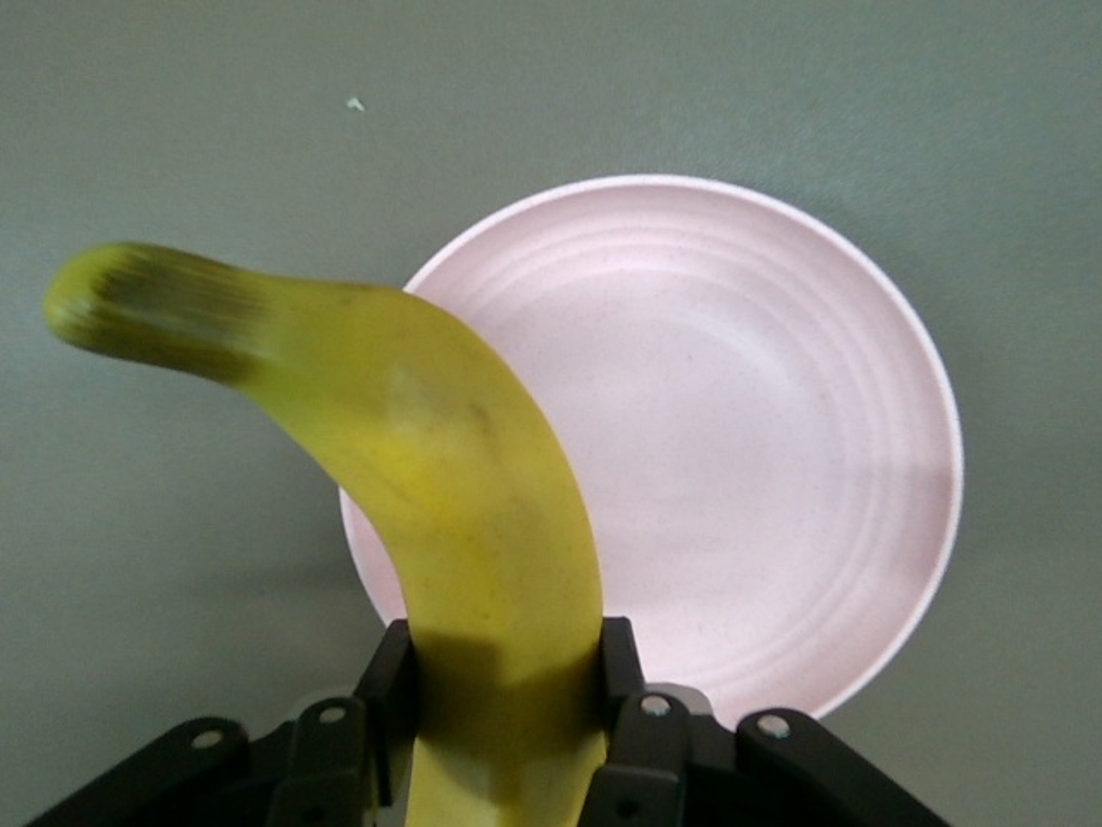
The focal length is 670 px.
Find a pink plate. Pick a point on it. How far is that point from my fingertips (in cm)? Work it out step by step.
Where the fingertips would meet: pixel (511, 659), depth ≈ 16.4 cm
Pink plate: pixel (741, 386), depth ≈ 21.9 cm
Forward = object depth - fingertip depth = 21.9 - 16.4 = 5.5 cm
Right of the fingertips ≈ 7.2 cm
Down from the fingertips ≈ -6.9 cm
Straight-line distance = sqrt(forward^2 + right^2 + down^2) = sqrt(5.5^2 + 7.2^2 + (-6.9)^2) = 11.4 cm
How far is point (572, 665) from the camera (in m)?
0.135
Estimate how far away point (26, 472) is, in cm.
25.9
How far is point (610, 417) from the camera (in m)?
0.225
